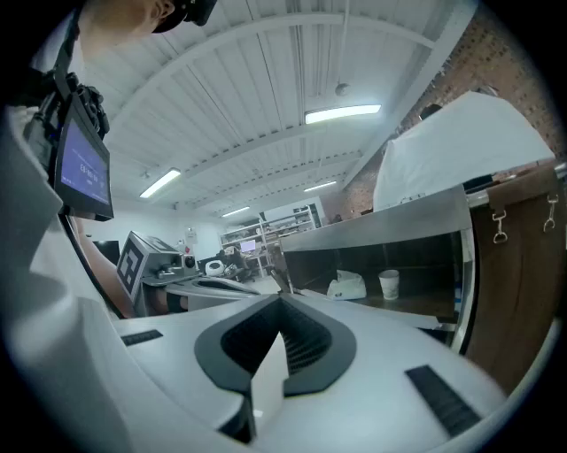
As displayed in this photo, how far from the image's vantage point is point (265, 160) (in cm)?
244.6

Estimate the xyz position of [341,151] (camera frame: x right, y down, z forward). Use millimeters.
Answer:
(1274, -1616, 2628)

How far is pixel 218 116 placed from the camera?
4.513 ft

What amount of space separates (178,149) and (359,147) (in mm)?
3513

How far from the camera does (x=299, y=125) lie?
1872 mm

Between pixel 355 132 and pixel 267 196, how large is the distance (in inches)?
103.60

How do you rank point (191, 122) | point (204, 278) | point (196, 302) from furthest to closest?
1. point (191, 122)
2. point (204, 278)
3. point (196, 302)

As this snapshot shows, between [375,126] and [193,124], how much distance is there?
119.81 inches

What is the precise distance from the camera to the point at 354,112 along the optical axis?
1322mm

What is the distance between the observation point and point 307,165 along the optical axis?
2.89 m

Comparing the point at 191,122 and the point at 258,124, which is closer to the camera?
the point at 191,122

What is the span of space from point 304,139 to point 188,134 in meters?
1.86

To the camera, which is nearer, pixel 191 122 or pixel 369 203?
pixel 191 122

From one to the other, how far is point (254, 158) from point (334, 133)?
5.047 feet

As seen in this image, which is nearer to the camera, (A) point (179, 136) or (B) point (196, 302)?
(B) point (196, 302)

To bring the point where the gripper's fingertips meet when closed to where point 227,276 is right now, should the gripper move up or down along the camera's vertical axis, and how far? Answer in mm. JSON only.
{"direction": "down", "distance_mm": 677}

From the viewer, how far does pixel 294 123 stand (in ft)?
5.98

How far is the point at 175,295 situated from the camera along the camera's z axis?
4.21 inches

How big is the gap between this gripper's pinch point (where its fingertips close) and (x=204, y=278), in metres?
0.13

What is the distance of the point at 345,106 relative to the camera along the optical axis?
123.9 centimetres

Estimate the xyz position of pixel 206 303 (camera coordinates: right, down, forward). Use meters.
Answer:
(-0.077, 0.078, 0.110)

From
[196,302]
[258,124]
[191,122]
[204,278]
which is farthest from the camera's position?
[258,124]

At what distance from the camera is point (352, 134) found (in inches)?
82.96

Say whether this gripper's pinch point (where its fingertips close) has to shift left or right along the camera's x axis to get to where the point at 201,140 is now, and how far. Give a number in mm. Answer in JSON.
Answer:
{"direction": "left", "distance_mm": 1250}

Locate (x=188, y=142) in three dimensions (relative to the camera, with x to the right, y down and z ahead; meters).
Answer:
(-1.447, -1.242, 1.566)

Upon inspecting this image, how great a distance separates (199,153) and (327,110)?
6.676ft

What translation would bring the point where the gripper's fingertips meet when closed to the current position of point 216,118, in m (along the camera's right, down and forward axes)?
(-0.898, -1.476, 1.287)
